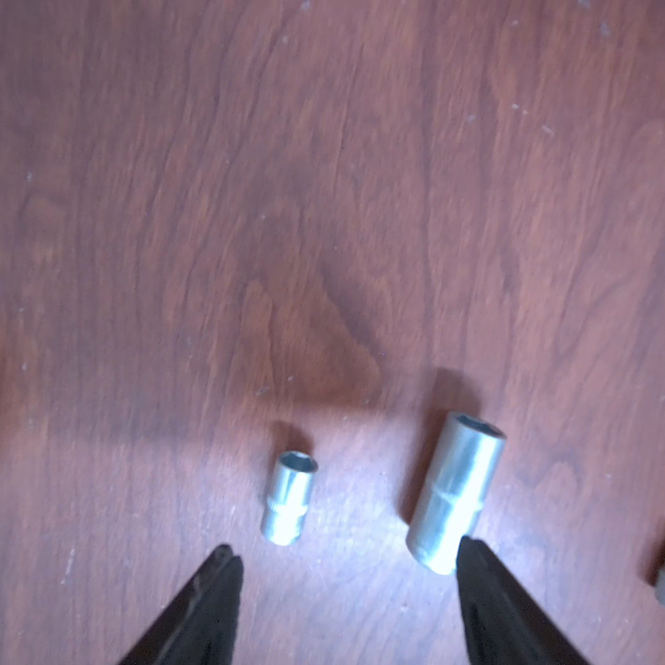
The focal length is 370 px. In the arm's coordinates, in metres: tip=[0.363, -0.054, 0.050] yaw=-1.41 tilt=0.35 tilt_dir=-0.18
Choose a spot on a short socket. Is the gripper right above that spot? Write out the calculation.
Short socket: pixel (289, 490)
Where the gripper would land: (342, 479)
Error right in the picture ≈ -0.017 m
Error up in the picture ≈ 0.005 m (as if seen from straight overhead; perspective puts the point's pixel below the landing spot)
Picture right, in the arm's axes = (cos(yaw), sin(yaw)) = (cos(-1.41), sin(-1.41)) = (0.160, -0.987)
Picture up, in the arm's axes = (-sin(yaw), cos(yaw)) = (0.987, 0.160)
Move = error right × picture right + error up × picture up = -0.017 × (0.160, -0.987) + 0.005 × (0.987, 0.160) = (0.002, 0.018) m
Goal = tip + move = (0.363, -0.054) + (0.002, 0.018) = (0.365, -0.036) m
Length of the move = √(0.002² + 0.018²) = 0.018 m
Lined up (within 0.02 m)? 0.018 < 0.02, so yes
